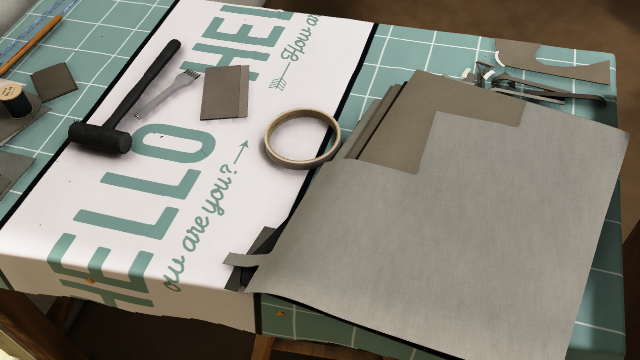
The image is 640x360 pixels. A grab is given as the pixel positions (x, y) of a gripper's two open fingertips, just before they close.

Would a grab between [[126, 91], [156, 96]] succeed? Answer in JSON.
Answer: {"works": true}

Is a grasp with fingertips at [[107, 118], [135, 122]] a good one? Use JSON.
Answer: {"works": true}

